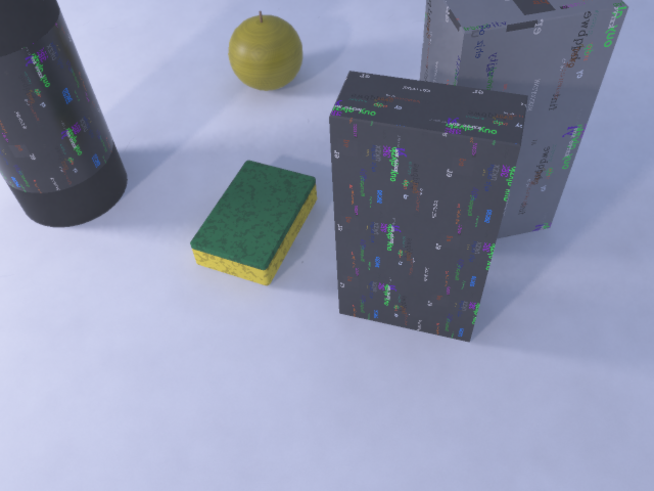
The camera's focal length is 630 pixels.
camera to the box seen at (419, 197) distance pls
330 mm
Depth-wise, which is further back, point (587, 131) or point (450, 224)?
point (587, 131)
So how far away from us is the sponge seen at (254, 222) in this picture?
465 mm
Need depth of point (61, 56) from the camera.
420 mm
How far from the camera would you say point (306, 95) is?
599 mm
